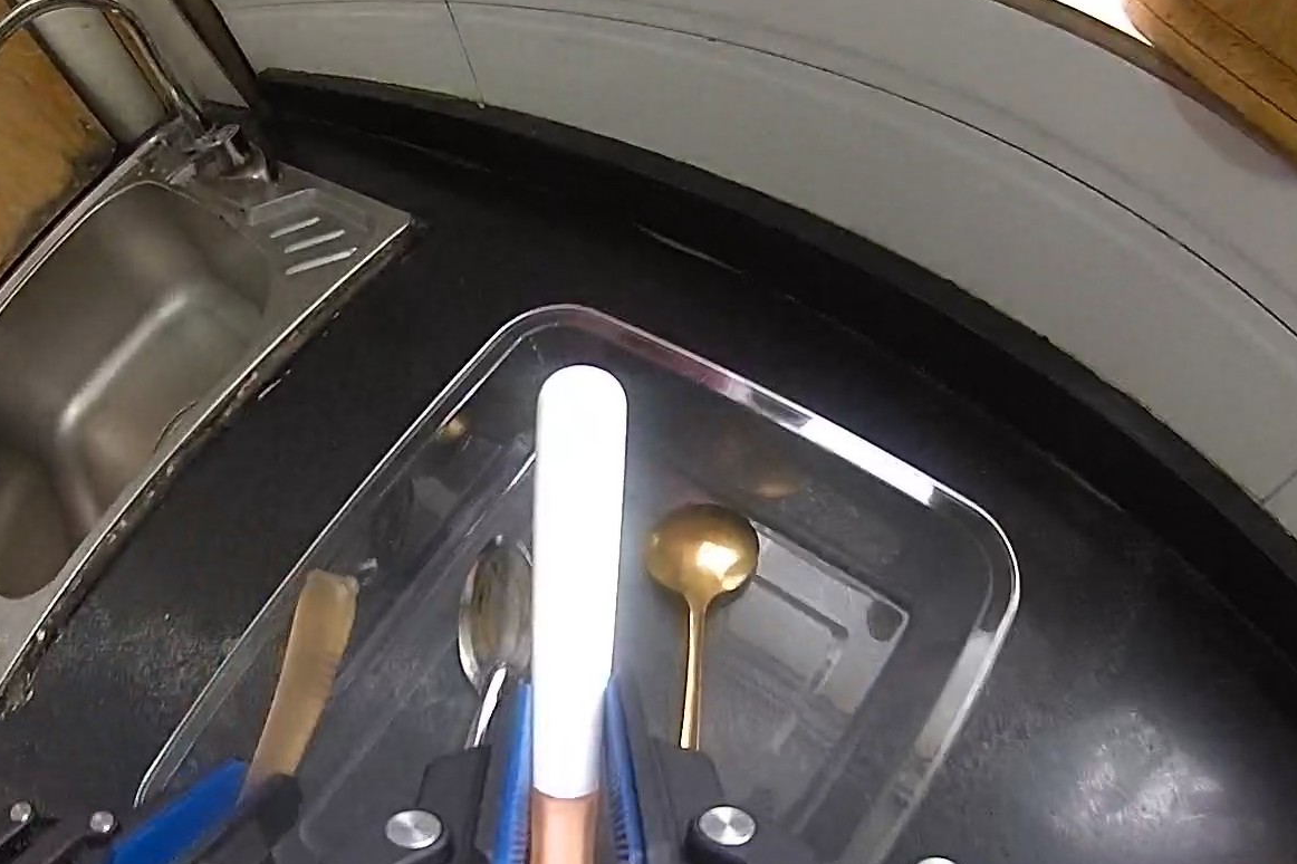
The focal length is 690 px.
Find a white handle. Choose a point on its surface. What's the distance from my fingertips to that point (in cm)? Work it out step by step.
Where the fingertips would meet: pixel (574, 719), depth ≈ 12.9 cm
White handle: pixel (580, 414), depth ≈ 13.8 cm
Ahead = object depth - fingertip depth = 13.8 - 12.9 = 0.9 cm
Right of the fingertips ≈ 0.1 cm
Down from the fingertips ≈ -6.0 cm
Total distance = √(ahead² + right² + down²) = √(0.9² + 0.1² + (-6.0)²) = 6.1 cm
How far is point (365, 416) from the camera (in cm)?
31.1
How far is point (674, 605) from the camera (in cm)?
24.1
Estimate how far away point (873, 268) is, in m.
0.245
